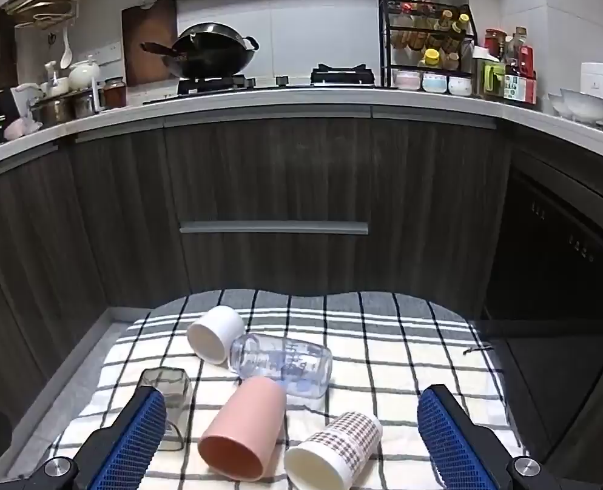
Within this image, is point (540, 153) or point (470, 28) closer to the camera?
point (540, 153)

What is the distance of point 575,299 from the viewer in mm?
605

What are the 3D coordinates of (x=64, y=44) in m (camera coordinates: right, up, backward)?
(-1.112, 1.010, -1.344)

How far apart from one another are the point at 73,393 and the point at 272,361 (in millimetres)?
1028

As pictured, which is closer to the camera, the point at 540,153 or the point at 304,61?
the point at 540,153

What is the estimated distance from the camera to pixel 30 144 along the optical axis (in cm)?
88.0

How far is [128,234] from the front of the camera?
1212 millimetres

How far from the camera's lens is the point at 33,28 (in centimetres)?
127.1

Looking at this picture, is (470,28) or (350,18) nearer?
(470,28)

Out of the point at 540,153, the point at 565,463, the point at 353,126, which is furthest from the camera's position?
the point at 353,126

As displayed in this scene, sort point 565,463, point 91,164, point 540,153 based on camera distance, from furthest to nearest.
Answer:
point 91,164, point 540,153, point 565,463

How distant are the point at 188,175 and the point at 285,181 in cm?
30.1

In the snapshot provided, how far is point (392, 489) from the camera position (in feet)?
1.052

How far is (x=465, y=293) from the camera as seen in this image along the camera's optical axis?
45.88 inches

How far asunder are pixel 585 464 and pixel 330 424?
560mm

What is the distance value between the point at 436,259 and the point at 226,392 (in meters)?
0.868

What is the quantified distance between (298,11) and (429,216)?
101.3cm

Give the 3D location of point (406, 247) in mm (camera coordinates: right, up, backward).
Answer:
(327, -4, -1133)

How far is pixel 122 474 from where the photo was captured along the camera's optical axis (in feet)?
0.251

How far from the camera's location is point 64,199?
1087 millimetres

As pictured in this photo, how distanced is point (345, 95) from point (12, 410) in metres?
1.313

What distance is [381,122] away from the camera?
0.985m

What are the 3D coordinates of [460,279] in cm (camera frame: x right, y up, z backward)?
(52.1, -10.4, -114.7)
